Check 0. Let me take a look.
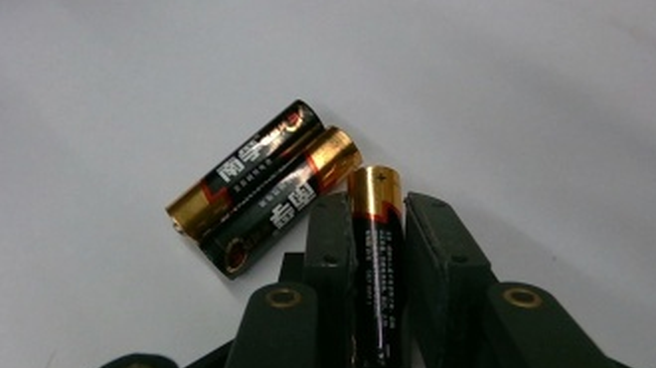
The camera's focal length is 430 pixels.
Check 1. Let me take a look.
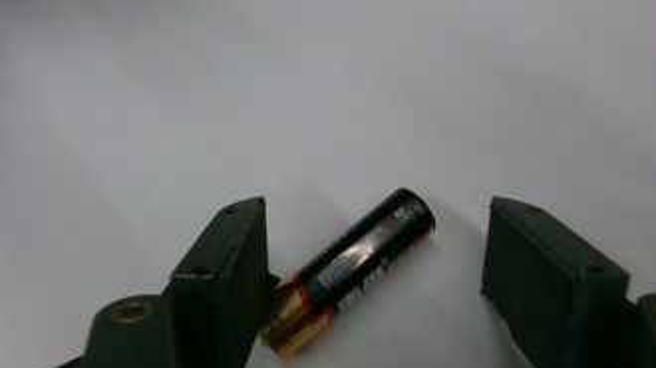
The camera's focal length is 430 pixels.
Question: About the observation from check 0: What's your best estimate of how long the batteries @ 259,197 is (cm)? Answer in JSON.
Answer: {"estimate_cm": 4.8}

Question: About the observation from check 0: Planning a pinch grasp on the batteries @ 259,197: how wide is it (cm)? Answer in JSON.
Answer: {"estimate_cm": 1.1}

